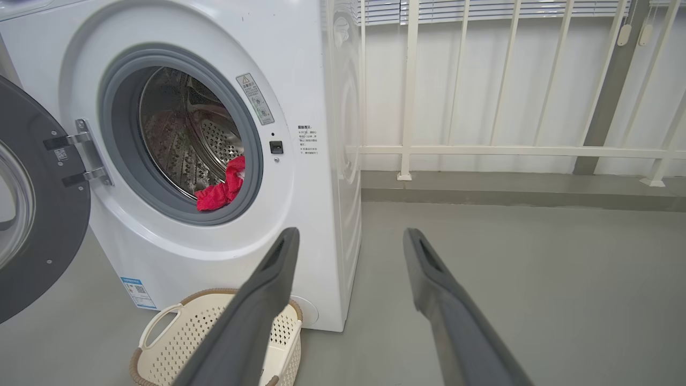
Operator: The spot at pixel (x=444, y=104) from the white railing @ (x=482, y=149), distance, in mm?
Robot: 264 millimetres
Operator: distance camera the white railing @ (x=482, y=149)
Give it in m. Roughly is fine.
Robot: 1.15 metres
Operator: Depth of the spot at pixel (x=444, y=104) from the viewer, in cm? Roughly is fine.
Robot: 115 centimetres
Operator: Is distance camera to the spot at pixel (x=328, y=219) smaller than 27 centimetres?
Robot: nope
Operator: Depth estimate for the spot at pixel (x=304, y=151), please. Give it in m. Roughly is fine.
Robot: 0.42 metres
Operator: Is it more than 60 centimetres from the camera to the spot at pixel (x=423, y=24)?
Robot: yep
